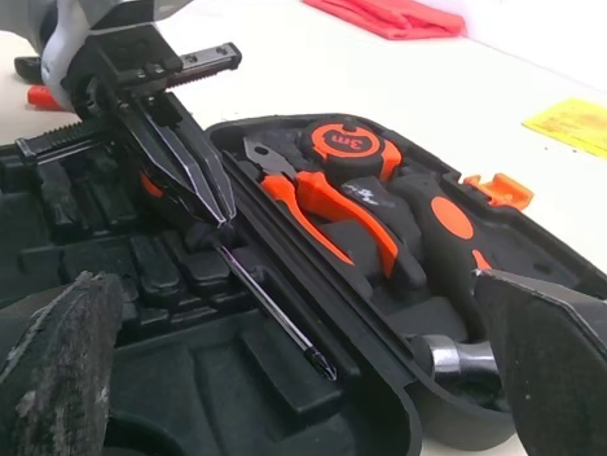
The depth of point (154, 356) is 19 cm.
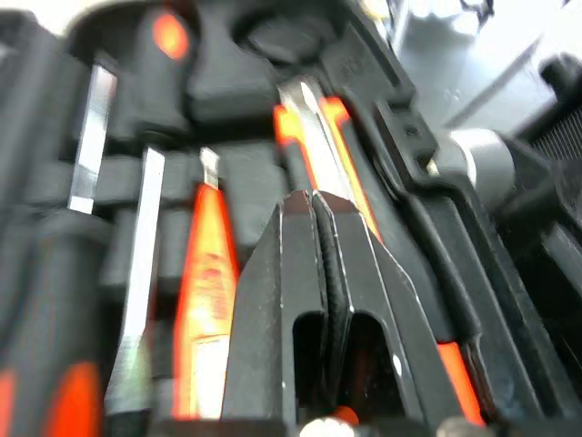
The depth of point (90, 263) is 10 cm.
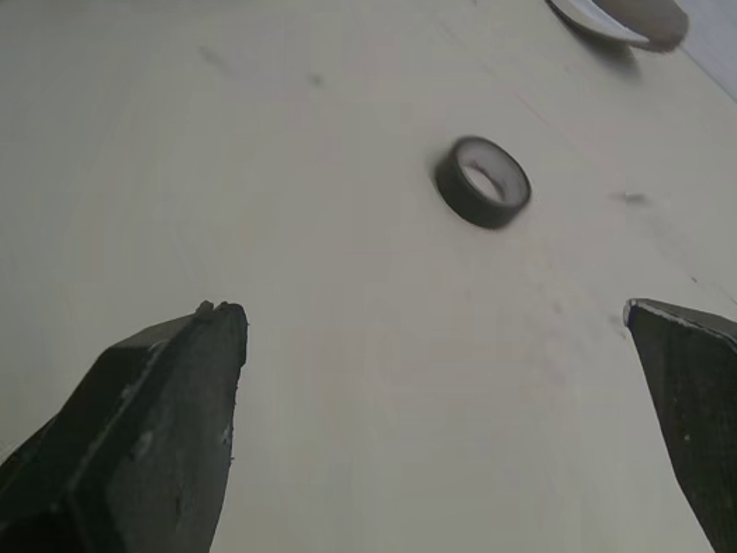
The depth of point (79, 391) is 7 cm.
